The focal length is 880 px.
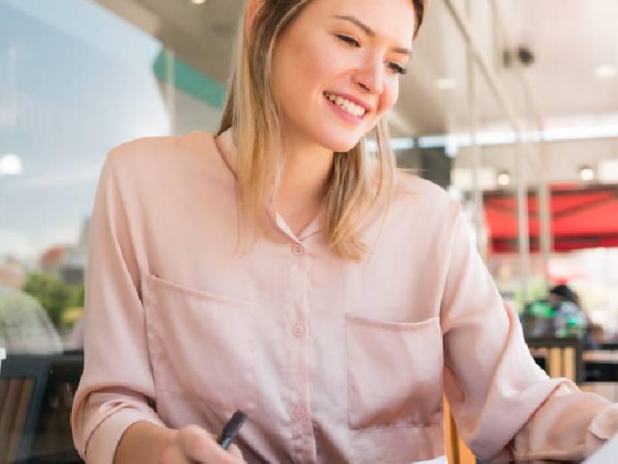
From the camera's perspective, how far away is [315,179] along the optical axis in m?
1.26

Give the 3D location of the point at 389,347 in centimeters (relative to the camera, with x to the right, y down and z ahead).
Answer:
(11, 15, 116)

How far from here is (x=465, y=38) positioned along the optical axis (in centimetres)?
609

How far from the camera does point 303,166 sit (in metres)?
1.24

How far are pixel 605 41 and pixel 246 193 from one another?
27.6 ft

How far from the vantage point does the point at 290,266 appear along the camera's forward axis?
1.16 meters

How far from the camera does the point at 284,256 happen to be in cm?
116

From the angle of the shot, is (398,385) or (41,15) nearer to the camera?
(398,385)

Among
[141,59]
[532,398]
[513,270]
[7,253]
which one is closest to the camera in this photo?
[532,398]

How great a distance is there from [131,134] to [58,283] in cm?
68

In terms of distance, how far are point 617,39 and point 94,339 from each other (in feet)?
28.2

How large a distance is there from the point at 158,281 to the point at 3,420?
0.71 meters

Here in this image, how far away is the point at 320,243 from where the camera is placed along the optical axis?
1.18 metres

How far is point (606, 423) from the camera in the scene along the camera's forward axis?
35.1 inches

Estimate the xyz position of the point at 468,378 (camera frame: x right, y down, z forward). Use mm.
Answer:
(215, 198, 1179)

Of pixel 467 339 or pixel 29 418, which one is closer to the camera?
pixel 467 339

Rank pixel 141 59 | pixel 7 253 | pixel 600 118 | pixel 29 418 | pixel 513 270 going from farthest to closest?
pixel 600 118, pixel 513 270, pixel 141 59, pixel 7 253, pixel 29 418

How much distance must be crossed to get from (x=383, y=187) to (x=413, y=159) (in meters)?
3.48

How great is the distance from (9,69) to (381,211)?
5.95 ft

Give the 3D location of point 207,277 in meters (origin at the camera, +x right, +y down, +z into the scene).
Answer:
(-0.13, 0.06, 1.15)

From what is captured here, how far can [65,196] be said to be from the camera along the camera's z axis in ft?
10.0

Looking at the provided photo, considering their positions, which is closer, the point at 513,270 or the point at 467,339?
the point at 467,339

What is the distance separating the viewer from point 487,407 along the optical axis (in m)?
1.08
